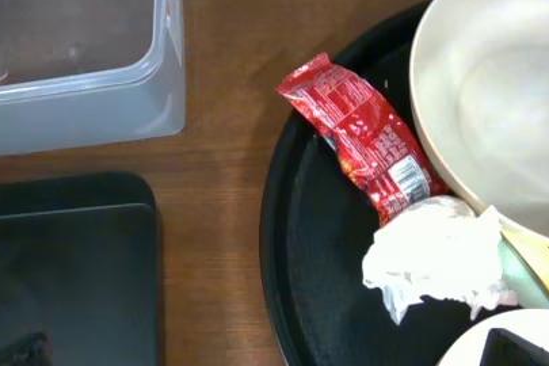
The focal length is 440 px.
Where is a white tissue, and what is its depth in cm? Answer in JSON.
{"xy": [430, 258], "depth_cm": 24.7}
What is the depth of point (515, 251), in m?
0.267
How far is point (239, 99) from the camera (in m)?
0.321
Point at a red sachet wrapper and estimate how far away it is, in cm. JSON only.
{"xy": [331, 95], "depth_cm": 27.7}
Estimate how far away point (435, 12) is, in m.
0.272
